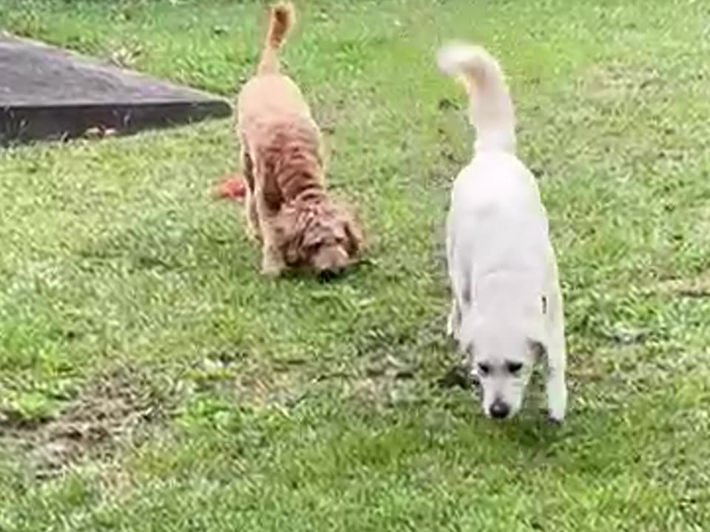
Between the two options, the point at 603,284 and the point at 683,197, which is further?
the point at 683,197

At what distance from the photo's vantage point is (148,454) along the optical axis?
493 cm

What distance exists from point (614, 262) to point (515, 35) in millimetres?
5004

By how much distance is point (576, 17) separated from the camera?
478 inches

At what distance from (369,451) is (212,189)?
3.25 meters

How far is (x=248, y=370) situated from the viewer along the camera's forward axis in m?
5.61

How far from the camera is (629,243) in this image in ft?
22.4

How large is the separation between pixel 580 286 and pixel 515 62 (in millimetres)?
4409

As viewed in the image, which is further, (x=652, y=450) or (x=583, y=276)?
(x=583, y=276)

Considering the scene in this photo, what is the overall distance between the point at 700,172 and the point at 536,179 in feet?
2.07

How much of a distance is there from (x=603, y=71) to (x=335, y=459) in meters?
5.87

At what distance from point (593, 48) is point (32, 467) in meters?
6.66

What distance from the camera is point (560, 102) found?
31.3ft

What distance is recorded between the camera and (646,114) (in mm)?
9238

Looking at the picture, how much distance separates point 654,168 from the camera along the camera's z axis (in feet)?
26.5

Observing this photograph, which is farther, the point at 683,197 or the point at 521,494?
the point at 683,197

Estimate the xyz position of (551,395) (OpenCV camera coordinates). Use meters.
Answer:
(0.47, 0.31, 5.02)

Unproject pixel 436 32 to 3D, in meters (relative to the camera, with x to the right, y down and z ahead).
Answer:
(0.45, -1.29, 11.65)

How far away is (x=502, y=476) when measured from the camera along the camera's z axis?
4663mm

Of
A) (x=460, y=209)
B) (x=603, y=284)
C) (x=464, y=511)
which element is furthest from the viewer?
(x=603, y=284)

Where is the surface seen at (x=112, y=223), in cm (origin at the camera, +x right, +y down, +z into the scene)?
(-85, -15, 740)

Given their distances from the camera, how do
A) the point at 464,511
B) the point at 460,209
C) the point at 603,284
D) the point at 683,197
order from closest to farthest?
the point at 464,511
the point at 460,209
the point at 603,284
the point at 683,197

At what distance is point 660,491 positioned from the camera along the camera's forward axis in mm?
4529
